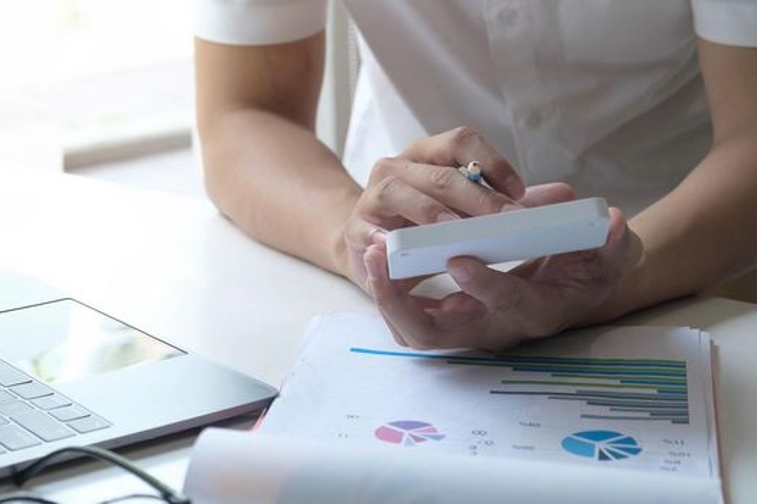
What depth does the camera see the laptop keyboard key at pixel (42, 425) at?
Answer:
1030 mm.
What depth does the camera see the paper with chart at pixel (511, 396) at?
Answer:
1061 mm.
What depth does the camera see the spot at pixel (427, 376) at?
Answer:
1096 mm.
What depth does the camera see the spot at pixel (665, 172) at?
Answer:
1564 mm.
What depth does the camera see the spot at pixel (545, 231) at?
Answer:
1038 mm.
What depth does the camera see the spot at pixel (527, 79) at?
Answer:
1514 mm.
